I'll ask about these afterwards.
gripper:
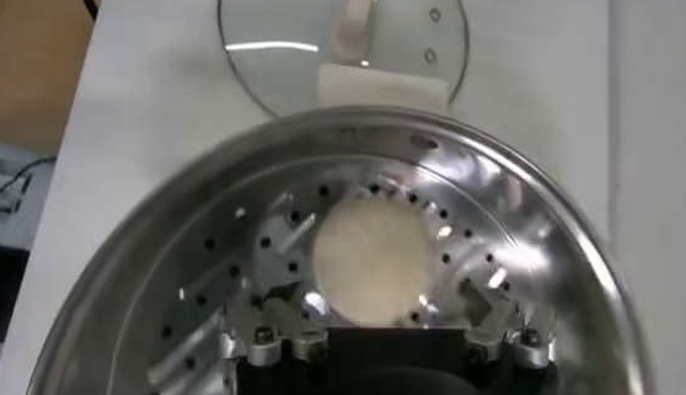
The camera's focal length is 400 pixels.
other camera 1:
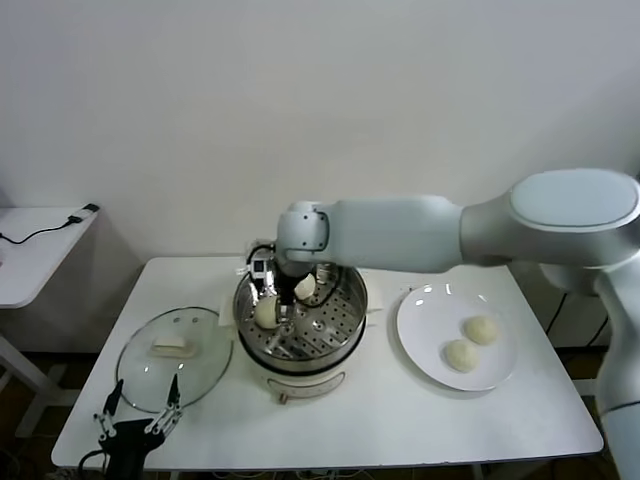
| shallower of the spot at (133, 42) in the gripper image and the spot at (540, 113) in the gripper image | spot at (133, 42) in the gripper image |
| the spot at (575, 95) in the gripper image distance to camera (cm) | 48.2 |
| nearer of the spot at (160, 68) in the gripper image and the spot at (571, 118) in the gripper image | spot at (160, 68) in the gripper image |
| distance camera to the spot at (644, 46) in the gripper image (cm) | 50.5 |
